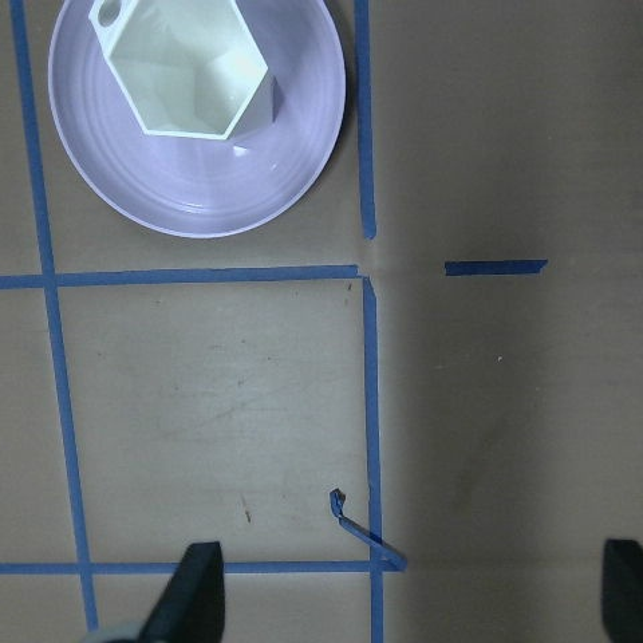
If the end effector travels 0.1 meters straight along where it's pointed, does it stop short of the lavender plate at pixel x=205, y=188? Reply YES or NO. YES
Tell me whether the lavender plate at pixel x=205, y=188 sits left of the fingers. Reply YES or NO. YES
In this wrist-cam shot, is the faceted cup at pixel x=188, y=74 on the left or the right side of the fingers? left
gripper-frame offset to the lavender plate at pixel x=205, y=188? left by 12.9 centimeters / up by 12.4 centimeters / forward by 29.6 centimeters
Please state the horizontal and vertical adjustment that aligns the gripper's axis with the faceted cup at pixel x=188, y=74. left by 13.6 centimeters / up by 20.0 centimeters
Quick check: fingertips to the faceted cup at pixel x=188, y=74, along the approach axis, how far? 28.7 centimeters
